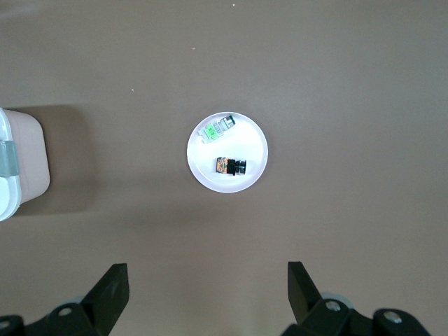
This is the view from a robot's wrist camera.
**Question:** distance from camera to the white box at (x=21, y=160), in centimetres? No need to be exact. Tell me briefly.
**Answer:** The depth of the white box at (x=21, y=160) is 53 centimetres.

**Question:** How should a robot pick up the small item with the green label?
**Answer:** It should grip it gently around the middle so that it isn't crushed or dropped.

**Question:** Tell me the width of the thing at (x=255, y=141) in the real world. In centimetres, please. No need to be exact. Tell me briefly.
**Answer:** The thing at (x=255, y=141) measures 18 centimetres across.

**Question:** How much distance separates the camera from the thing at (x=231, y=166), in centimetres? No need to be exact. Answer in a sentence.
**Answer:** The range from the camera to the thing at (x=231, y=166) is 62 centimetres.

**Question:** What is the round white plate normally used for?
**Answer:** It is normally used for serving or holding food.

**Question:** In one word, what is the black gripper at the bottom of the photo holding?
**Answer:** Nothing

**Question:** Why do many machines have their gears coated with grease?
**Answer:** Grease reduces friction and wear between the gear teeth.

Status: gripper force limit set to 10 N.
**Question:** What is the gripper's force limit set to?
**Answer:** 10 newtons

